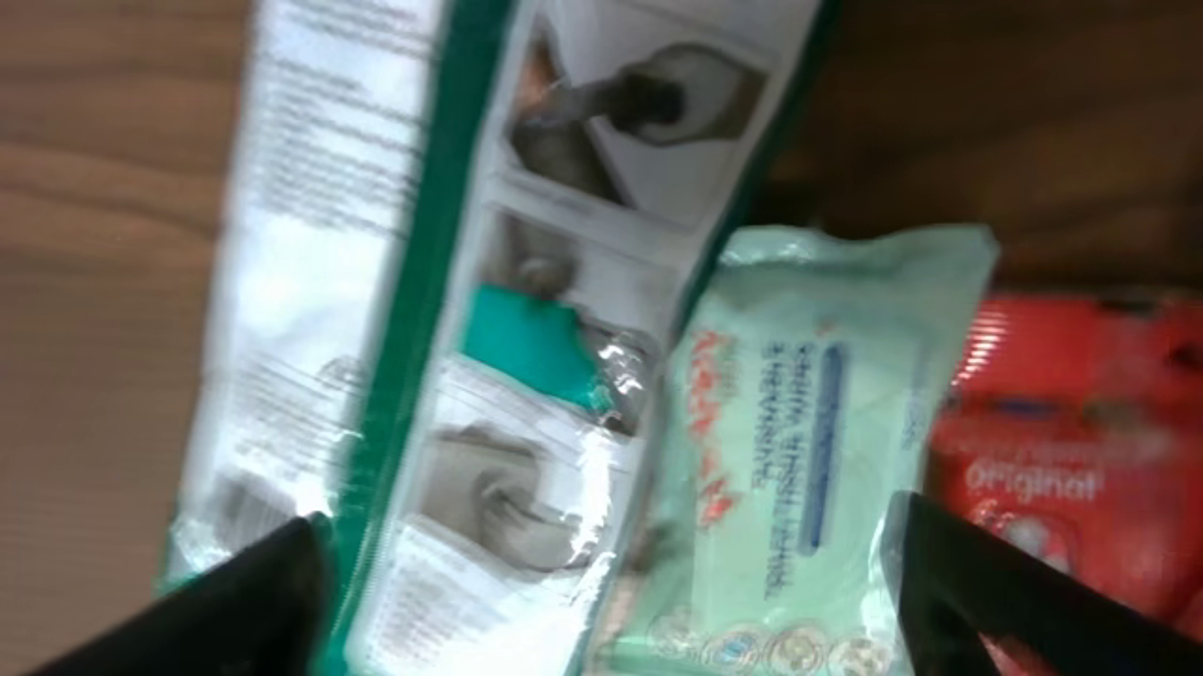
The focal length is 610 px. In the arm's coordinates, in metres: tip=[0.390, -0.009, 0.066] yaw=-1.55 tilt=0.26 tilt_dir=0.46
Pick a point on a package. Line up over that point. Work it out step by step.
Package: at (816, 355)
Spot straight below the gripper: (616, 459)
Gap right in the picture ≈ 0.042 m
Gap up in the picture ≈ 0.024 m
Picture right, in the arm's axes = (cos(yaw), sin(yaw)) = (cos(-1.55), sin(-1.55)) = (0.021, -1.000)
Picture up, in the arm's axes = (-sin(yaw), cos(yaw)) = (1.000, 0.021)
Move = gap right * picture right + gap up * picture up = 0.042 * (0.021, -1.000) + 0.024 * (1.000, 0.021) = (0.025, -0.041) m
New position = tip + move = (0.390, -0.009) + (0.025, -0.041) = (0.415, -0.050) m
Length of the move = sqrt(0.025^2 + (-0.041)^2) = 0.048 m
Lined up before the move (within 0.02 m)? 0.048 >= 0.02, so no
